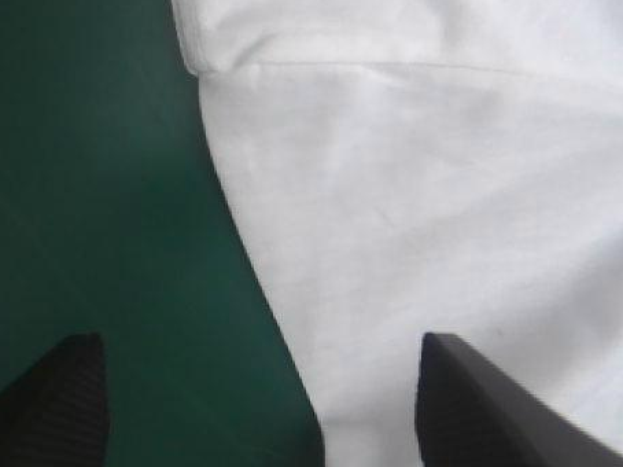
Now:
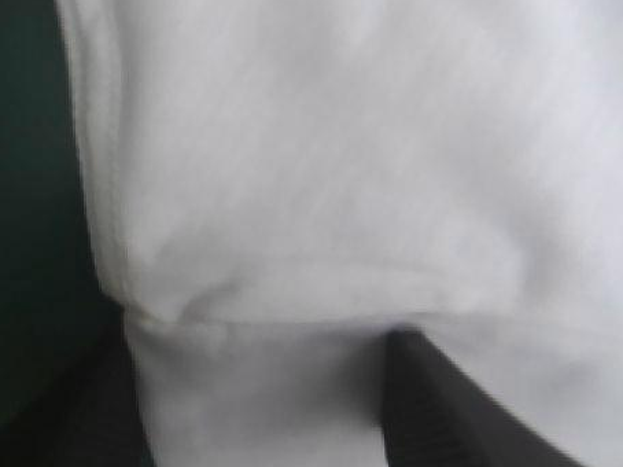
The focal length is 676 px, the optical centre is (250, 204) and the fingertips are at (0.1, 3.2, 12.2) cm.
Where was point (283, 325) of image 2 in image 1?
[294, 63]
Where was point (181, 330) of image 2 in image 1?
[233, 71]
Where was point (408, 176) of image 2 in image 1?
out of view
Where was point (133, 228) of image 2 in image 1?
[202, 11]
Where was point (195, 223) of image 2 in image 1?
[238, 8]
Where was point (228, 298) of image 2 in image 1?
[260, 47]
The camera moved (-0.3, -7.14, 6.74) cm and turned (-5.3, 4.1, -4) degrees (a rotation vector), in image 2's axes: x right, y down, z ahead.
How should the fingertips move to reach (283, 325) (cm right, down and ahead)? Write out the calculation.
In image 1: (294, 63)
Lens distortion: small
Without the rotation = (294, 63) rotated by (5.3, -4.1, 4) degrees = (258, -1)
Disparity in y = -1 - 325 = -326 px
Pixels from centre = -1 - 204 = -205 px
Depth = (focal length * move down - pixels from centre * move ahead) / disparity = (676 * (-7.14) - (-205) * 6.74) / (-326) = (-4826.64 - (-1381.7)) / (-326) = -3444.94 / (-326) = 10.6 cm
Right of the camera = (x - centre x) * depth / focal length = (283 - 250) * 10.6 / 676 = 0.5 cm
Down from the camera = (y - centre y) * depth / focal length = (325 - 204) * 10.6 / 676 = 1.9 cm
From the fingertips = (right, down, depth) - fingertips = (0.5, 1.9, 10.6) - (0.1, 3.2, 12.2) = (0.4, -1.3, -1.6) cm
Is that point where the fingertips would close? no
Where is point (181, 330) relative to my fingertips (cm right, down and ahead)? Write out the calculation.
In image 1: (233, 71)
Lens distortion: small
Without the rotation = (233, 71) rotated by (5.3, -4.1, 4) degrees = (195, 1)
Disparity in y = 1 - 330 = -329 px
Pixels from centre = 1 - 204 = -203 px
Depth = (focal length * move down - pixels from centre * move ahead) / disparity = (676 * (-7.14) - (-203) * 6.74) / (-329) = (-4826.64 - (-1368.22)) / (-329) = -3458.42 / (-329) = 10.5 cm
Right of the camera = (x - centre x) * depth / focal length = (181 - 250) * 10.5 / 676 = -1.1 cm
Down from the camera = (y - centre y) * depth / focal length = (330 - 204) * 10.5 / 676 = 2.0 cm
From the fingertips = (right, down, depth) - fingertips = (-1.1, 2.0, 10.5) - (0.1, 3.2, 12.2) = (-1.2, -1.2, -1.7) cm
Is that point where the fingertips would close? maybe
